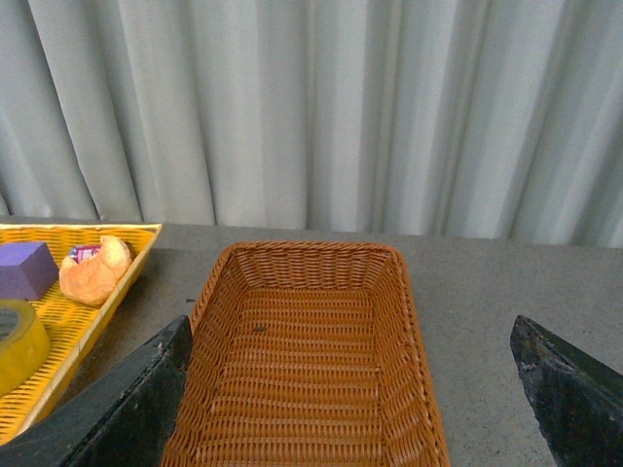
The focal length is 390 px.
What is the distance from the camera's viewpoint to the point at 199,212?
2.370ft

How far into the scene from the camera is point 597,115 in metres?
0.560

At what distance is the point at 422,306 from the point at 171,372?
478 millimetres

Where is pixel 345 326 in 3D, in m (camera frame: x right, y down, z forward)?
(0.040, 0.108, 0.475)

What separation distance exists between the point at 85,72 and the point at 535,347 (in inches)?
27.18

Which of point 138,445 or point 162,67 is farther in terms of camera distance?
point 162,67

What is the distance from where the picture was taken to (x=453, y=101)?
1.943 feet

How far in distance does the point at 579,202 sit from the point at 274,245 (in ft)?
1.666

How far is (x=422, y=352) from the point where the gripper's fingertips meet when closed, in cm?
30.1

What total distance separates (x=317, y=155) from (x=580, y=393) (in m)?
0.619

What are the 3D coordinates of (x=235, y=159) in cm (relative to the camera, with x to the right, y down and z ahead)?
(-13.1, -13.6, 66.3)

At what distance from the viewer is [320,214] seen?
727 mm

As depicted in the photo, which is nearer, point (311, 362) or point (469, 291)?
point (311, 362)

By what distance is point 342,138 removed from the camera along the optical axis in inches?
24.87

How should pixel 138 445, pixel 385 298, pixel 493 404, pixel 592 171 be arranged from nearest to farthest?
1. pixel 138 445
2. pixel 493 404
3. pixel 385 298
4. pixel 592 171

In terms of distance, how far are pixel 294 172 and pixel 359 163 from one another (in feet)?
0.367

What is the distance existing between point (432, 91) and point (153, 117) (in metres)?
0.430

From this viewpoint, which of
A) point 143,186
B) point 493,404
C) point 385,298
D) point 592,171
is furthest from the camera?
point 143,186

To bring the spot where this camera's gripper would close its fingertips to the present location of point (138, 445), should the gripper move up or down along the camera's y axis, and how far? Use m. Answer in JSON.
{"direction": "down", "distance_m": 0.019}

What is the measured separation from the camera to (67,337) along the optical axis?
0.472 m

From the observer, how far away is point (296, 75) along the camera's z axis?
1.906 ft

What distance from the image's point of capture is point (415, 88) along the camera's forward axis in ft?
1.935

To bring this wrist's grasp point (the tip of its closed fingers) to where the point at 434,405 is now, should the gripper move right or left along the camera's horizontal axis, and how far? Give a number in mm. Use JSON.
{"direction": "right", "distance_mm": 94}

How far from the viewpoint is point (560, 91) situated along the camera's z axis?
588 mm

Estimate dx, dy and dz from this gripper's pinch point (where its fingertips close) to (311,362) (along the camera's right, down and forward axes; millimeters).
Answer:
(-8, 115, 329)

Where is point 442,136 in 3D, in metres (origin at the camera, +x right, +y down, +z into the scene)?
(0.208, -0.162, 0.616)

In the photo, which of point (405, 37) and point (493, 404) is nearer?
point (493, 404)
